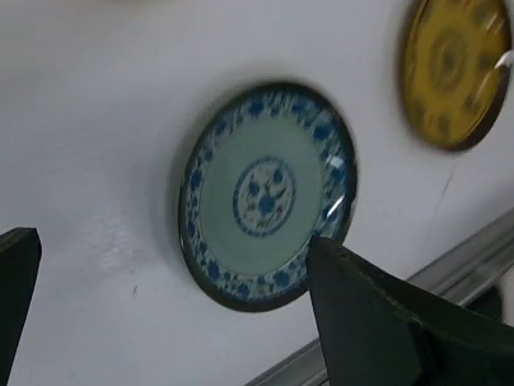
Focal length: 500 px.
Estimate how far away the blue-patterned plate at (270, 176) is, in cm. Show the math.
Actual span ≈ 15.0 cm
Edges: (230, 307), (303, 87)
Span in the image = √((303 − 230)² + (307 − 87)²) = 232 px
Depth = focal length × actual span ÷ span in the image = 500 × 15.0 ÷ 232 = 32.3 cm
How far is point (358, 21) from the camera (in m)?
0.36
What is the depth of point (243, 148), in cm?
31.6
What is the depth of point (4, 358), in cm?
12.6
